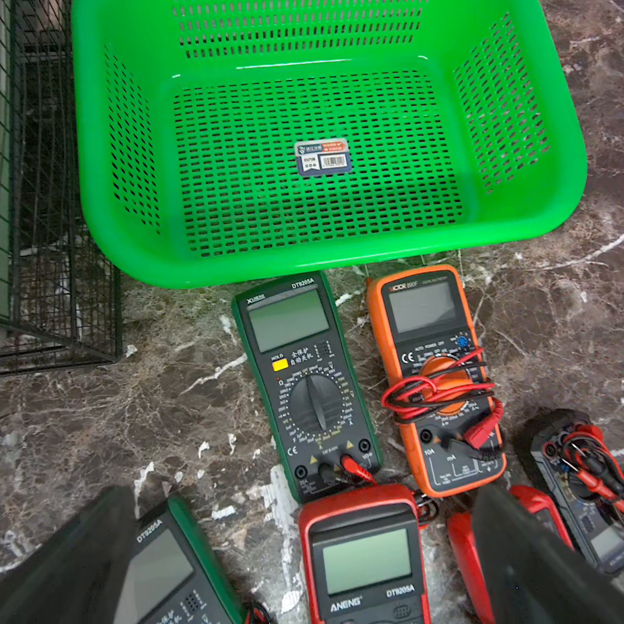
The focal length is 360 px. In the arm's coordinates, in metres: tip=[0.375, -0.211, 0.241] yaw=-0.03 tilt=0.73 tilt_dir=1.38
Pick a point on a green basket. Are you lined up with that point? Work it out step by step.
Green basket: pixel (327, 259)
Where the gripper would land if lowered vertically: (266, 431)
Offset right in the picture ≈ 0.035 m
Offset up in the picture ≈ 0.111 m
Picture right, in the arm's axes = (cos(yaw), sin(yaw)) = (cos(-0.03), sin(-0.03)) = (1.000, -0.030)
Picture up, in the arm's axes = (-sin(yaw), cos(yaw)) = (0.030, 1.000)
Move = offset right * picture right + offset up * picture up = 0.035 * (1.000, -0.030) + 0.111 * (0.030, 1.000) = (0.038, 0.110) m
Target = tip + move = (0.375, -0.211) + (0.038, 0.110) = (0.413, -0.101) m
Distance to move = sqrt(0.038^2 + 0.110^2) = 0.116 m
Lined up (within 0.02 m)? 0.116 >= 0.02, so no
